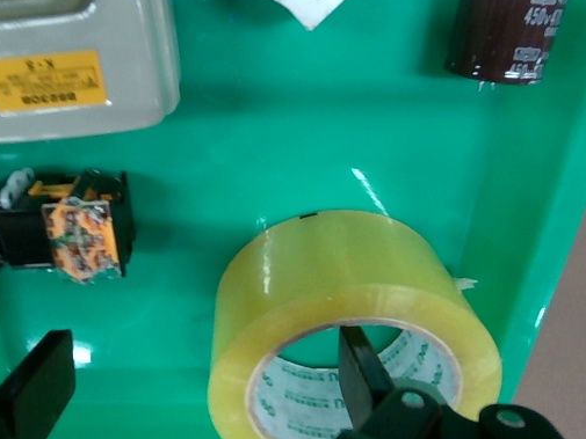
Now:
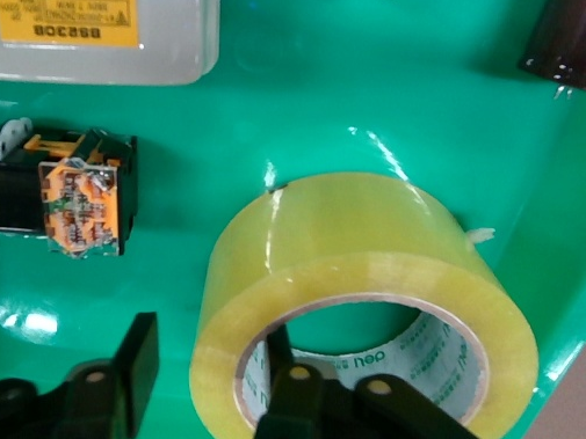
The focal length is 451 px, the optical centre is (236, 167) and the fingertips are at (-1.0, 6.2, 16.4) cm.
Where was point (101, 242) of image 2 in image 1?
[105, 268]
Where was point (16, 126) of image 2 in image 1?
[20, 176]
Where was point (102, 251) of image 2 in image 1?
[107, 276]
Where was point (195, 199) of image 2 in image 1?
[186, 220]
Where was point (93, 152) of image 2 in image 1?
[88, 190]
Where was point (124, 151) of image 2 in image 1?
[115, 185]
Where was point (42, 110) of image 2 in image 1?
[41, 158]
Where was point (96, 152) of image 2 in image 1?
[91, 189]
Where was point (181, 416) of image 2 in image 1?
[202, 420]
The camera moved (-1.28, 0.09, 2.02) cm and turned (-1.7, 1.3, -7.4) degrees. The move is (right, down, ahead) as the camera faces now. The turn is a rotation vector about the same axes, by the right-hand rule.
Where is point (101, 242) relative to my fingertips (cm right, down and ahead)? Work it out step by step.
Same point in image 1: (105, 268)
Lens distortion: small, but the shift is too small to rely on once the turn is undone
Depth ≈ 14.7 cm
Right of the camera = (x - centre x) × depth / focal length = (101 - 236) × 14.7 / 451 = -4.4 cm
Down from the camera = (y - centre y) × depth / focal length = (242 - 167) × 14.7 / 451 = 2.4 cm
From the fingertips = (right, down, depth) - fingertips = (-4.4, 2.4, 14.7) - (-1.0, 6.2, 16.4) = (-3.4, -3.8, -1.7) cm
Would closing now pinch that exact spot? no
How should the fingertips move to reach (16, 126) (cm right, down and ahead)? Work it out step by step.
Same point in image 1: (20, 176)
Lens distortion: small
Corrected for the turn = (20, 176) rotated by (1.7, -1.3, 7.4) degrees = (9, 134)
Disparity in y = 134 - 126 = 8 px, too small to triangulate
Depth ≈ 14.5 cm
Right of the camera = (x - centre x) × depth / focal length = (16 - 236) × 14.5 / 451 = -7.1 cm
Down from the camera = (y - centre y) × depth / focal length = (126 - 167) × 14.5 / 451 = -1.3 cm
From the fingertips = (right, down, depth) - fingertips = (-7.1, -1.3, 14.5) - (-1.0, 6.2, 16.4) = (-6.1, -7.5, -1.9) cm
Would closing now pinch that exact spot? no
